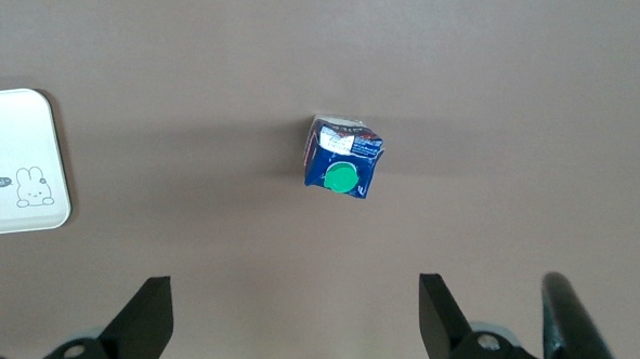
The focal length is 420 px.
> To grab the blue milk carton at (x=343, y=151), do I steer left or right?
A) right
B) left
A
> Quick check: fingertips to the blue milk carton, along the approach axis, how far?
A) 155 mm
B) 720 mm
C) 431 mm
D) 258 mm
D
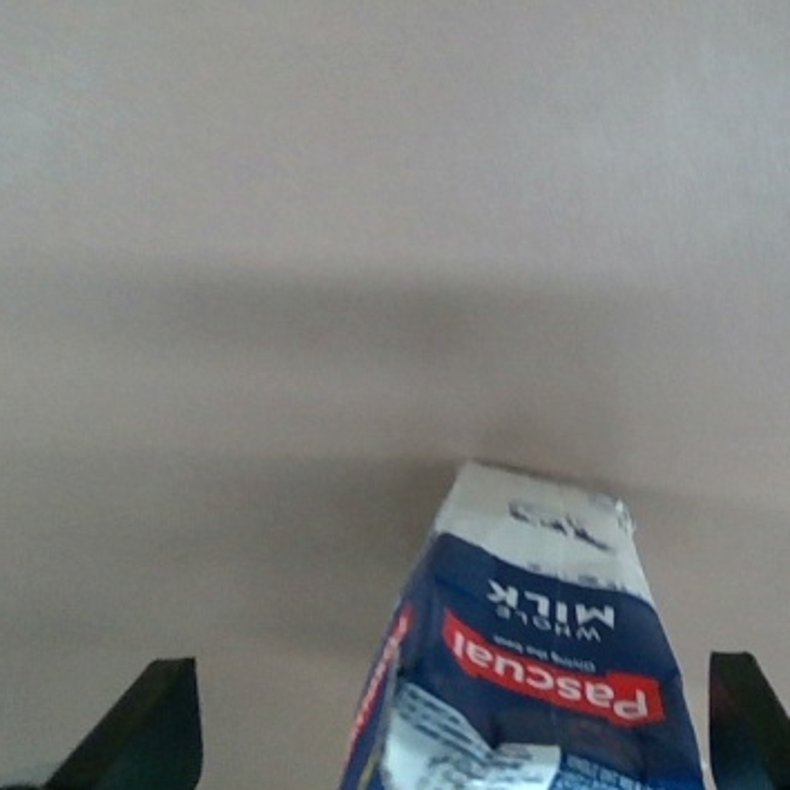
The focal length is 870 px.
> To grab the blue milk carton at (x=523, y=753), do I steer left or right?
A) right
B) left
A
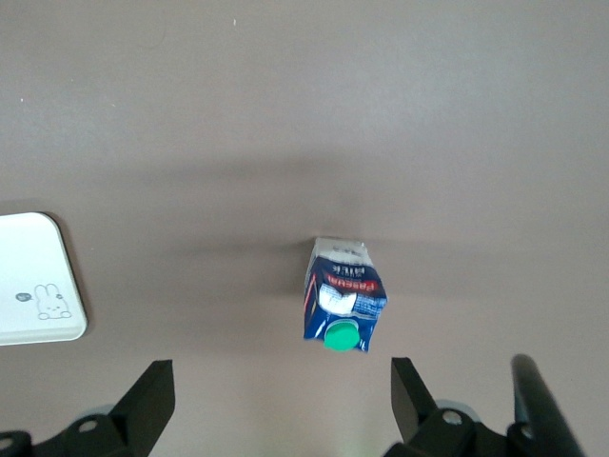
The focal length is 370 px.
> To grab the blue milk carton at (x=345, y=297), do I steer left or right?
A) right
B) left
A
